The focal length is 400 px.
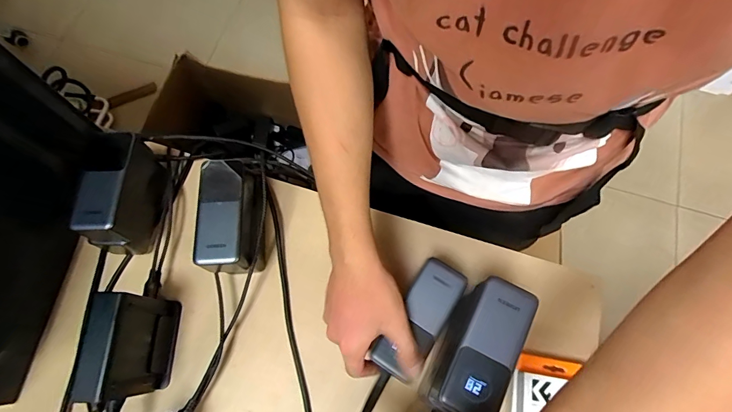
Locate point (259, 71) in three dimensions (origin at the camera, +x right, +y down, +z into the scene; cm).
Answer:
(-50.7, -64.1, 190.9)

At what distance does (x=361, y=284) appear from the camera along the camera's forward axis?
0.379 meters

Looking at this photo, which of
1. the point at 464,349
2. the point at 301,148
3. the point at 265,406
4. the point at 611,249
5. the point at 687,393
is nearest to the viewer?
the point at 687,393

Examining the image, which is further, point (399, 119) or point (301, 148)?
point (301, 148)

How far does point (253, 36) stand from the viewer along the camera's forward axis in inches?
72.33

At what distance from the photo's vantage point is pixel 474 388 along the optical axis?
0.358 metres

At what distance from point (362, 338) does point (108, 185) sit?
0.348 m

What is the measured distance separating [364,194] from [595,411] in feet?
0.772

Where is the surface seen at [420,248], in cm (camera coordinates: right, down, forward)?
(7.4, 5.9, 54.9)

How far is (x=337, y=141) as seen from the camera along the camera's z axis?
0.358m

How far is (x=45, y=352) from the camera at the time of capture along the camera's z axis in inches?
19.89

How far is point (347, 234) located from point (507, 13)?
0.221 meters

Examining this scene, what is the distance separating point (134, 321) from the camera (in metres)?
0.439

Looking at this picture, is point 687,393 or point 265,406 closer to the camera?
point 687,393

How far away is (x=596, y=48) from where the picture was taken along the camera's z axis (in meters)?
0.227

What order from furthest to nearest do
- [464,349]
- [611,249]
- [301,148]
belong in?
[611,249] → [301,148] → [464,349]

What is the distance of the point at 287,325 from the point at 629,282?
1433 millimetres

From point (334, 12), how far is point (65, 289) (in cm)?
50.3

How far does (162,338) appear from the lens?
494 mm

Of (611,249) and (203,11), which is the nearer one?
(611,249)

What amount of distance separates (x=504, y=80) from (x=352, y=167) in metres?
0.149

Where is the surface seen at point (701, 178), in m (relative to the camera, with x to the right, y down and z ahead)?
(1.375, -0.114, 1.640)

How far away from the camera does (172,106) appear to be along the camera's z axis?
1193mm
